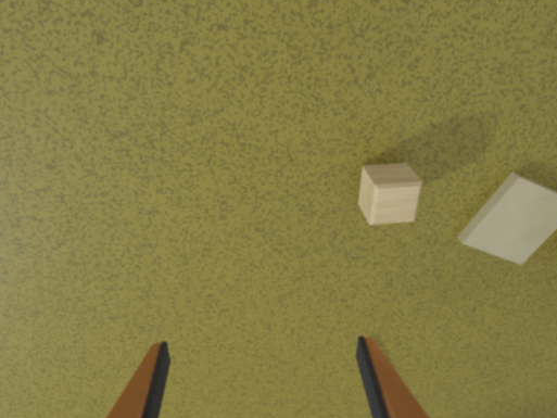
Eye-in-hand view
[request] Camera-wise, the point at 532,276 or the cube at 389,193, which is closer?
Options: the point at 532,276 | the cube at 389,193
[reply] the cube at 389,193
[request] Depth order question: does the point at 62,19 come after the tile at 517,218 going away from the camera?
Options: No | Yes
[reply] No
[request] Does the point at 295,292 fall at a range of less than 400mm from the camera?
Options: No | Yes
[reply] Yes
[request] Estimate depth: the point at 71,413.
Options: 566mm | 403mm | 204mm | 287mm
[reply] 287mm
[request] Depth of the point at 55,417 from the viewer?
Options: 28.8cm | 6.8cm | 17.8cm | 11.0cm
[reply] 28.8cm
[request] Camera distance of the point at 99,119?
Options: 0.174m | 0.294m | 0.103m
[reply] 0.174m
